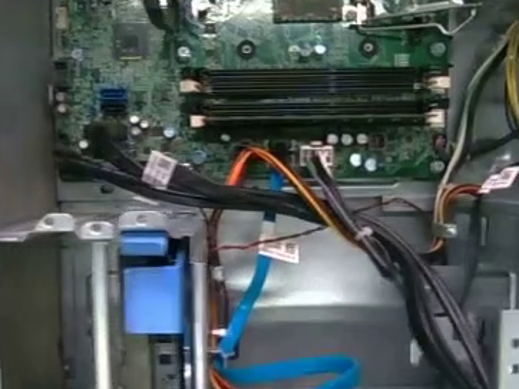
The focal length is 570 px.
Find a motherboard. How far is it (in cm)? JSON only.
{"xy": [268, 6], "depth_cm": 35.5}
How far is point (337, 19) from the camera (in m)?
0.352
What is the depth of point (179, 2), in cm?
32.8
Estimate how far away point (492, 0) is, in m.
0.310
